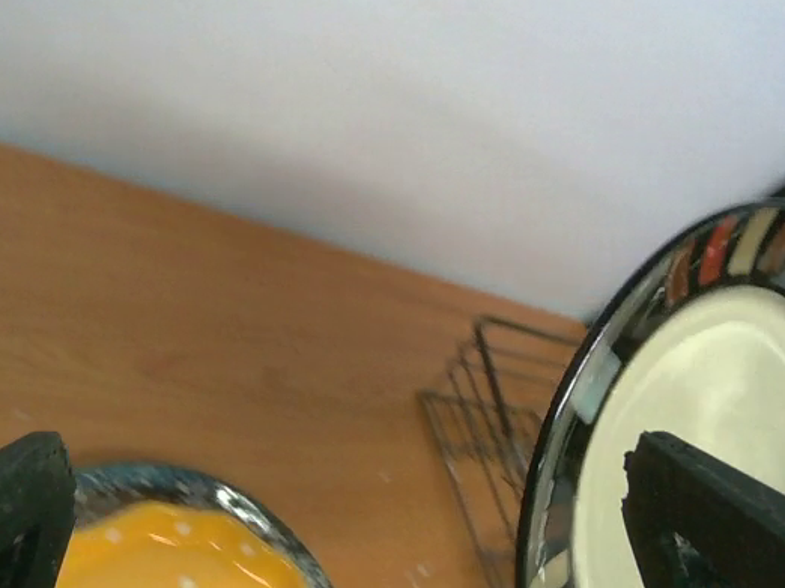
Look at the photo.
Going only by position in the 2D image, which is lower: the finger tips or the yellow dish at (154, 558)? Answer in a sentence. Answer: The yellow dish at (154, 558) is lower in the 2D image.
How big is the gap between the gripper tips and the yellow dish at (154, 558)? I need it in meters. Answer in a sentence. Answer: The distance separating the yellow dish at (154, 558) from the fingertips is 0.291 meters.
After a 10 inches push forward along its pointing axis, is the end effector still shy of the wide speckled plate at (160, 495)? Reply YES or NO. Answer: NO.
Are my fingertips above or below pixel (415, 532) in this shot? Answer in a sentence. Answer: The fingertips appear above pixel (415, 532) in the shot.
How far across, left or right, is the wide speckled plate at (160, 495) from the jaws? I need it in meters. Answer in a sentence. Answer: The arm's lateral step to align the jaws with the wide speckled plate at (160, 495) is 0.119 meters left.
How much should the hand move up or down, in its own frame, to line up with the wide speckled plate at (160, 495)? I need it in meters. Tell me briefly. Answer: Go 0.224 meters down.
